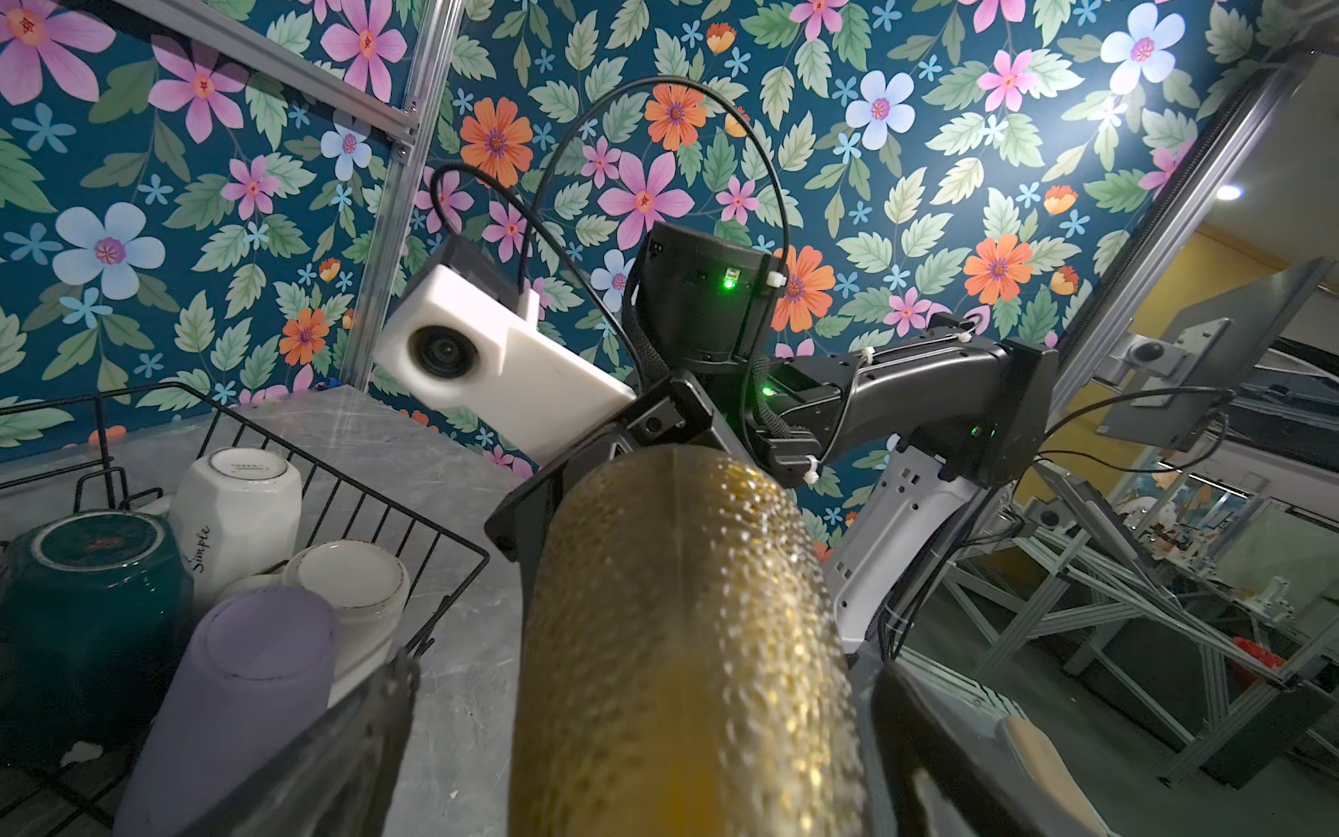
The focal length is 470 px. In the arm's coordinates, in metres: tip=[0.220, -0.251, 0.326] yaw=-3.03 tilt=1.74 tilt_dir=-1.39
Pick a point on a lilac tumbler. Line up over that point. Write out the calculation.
Lilac tumbler: at (240, 697)
Spot straight below the gripper: (638, 694)
Gap right in the picture ≈ -0.133 m
Gap up in the picture ≈ 0.098 m
Picture right, in the arm's axes = (cos(yaw), sin(yaw)) = (cos(-3.03), sin(-3.03)) = (-0.994, -0.111)
Picture up, in the arm's axes = (-sin(yaw), cos(yaw)) = (0.111, -0.994)
Move = gap right × picture right + gap up × picture up = -0.133 × (-0.994, -0.111) + 0.098 × (0.111, -0.994) = (0.143, -0.083) m
Goal = tip + move = (0.220, -0.251) + (0.143, -0.083) = (0.363, -0.334) m
Distance to move = √(0.143² + (-0.083)²) = 0.165 m
Lined up to begin with (within 0.02 m)? 0.165 ≥ 0.02, so no
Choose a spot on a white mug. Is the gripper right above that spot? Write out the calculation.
White mug: at (240, 514)
Spot straight below the gripper: (638, 694)
Gap right in the picture ≈ -0.231 m
Gap up in the picture ≈ 0.225 m
Picture right, in the arm's axes = (cos(yaw), sin(yaw)) = (cos(-3.03), sin(-3.03)) = (-0.994, -0.111)
Picture up, in the arm's axes = (-sin(yaw), cos(yaw)) = (0.111, -0.994)
Move = gap right × picture right + gap up × picture up = -0.231 × (-0.994, -0.111) + 0.225 × (0.111, -0.994) = (0.255, -0.198) m
Goal = tip + move = (0.220, -0.251) + (0.255, -0.198) = (0.475, -0.449) m
Distance to move = √(0.255² + (-0.198)²) = 0.323 m
Lined up (within 0.02 m)? 0.323 ≥ 0.02, so no
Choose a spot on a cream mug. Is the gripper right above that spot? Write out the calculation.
Cream mug: at (350, 586)
Spot straight below the gripper: (638, 694)
Gap right in the picture ≈ -0.146 m
Gap up in the picture ≈ 0.219 m
Picture right, in the arm's axes = (cos(yaw), sin(yaw)) = (cos(-3.03), sin(-3.03)) = (-0.994, -0.111)
Picture up, in the arm's axes = (-sin(yaw), cos(yaw)) = (0.111, -0.994)
Move = gap right × picture right + gap up × picture up = -0.146 × (-0.994, -0.111) + 0.219 × (0.111, -0.994) = (0.169, -0.201) m
Goal = tip + move = (0.220, -0.251) + (0.169, -0.201) = (0.389, -0.452) m
Distance to move = √(0.169² + (-0.201)²) = 0.263 m
Lined up (within 0.02 m)? 0.263 ≥ 0.02, so no
